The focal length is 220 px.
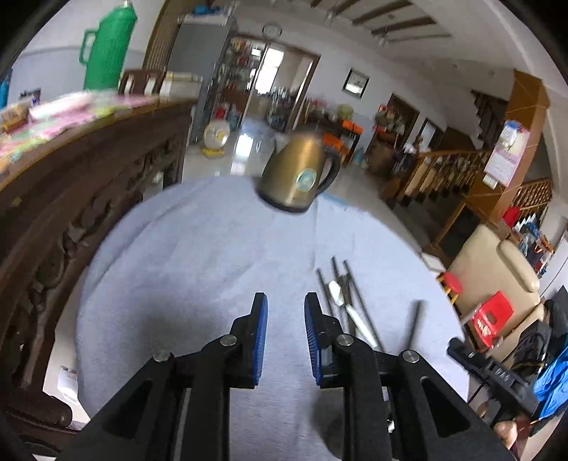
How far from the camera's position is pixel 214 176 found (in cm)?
62.3

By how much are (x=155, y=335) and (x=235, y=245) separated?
0.764ft

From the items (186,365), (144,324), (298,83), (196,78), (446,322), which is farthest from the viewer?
(298,83)

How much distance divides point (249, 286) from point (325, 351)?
11.55 inches

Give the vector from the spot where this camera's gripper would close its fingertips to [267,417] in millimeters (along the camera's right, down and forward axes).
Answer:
(-20, 176, 72)

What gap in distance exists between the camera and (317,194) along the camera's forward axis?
669 millimetres

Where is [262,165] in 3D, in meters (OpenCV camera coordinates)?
(-0.276, -1.007, 2.663)

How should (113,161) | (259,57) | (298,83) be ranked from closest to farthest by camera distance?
(113,161), (259,57), (298,83)

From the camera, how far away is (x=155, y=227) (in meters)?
0.38

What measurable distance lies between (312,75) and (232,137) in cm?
228.5

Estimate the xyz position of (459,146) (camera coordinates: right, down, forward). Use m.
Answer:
(4.641, -2.582, 3.913)

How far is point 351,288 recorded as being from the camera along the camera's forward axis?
436 millimetres

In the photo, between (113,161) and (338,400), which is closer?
(338,400)

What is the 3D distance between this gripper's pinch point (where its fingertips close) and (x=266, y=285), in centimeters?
24.5

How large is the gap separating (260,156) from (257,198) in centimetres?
258.6

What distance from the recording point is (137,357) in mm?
200

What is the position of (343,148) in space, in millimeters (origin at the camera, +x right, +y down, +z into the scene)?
(1249, -2008, 4135)

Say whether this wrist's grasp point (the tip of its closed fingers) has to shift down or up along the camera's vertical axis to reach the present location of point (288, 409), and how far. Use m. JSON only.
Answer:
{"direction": "down", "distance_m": 0.175}

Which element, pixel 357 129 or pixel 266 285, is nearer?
pixel 266 285

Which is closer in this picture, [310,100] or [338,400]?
[338,400]

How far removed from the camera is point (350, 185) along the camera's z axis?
3278 mm

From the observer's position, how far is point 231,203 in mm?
536

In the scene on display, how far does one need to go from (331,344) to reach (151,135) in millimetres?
567

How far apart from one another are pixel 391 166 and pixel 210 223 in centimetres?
502.0

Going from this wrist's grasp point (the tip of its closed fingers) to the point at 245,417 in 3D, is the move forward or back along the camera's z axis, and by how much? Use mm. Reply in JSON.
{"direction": "forward", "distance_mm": 65}

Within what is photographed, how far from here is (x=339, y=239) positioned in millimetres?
574

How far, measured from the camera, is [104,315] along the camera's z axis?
0.22 meters
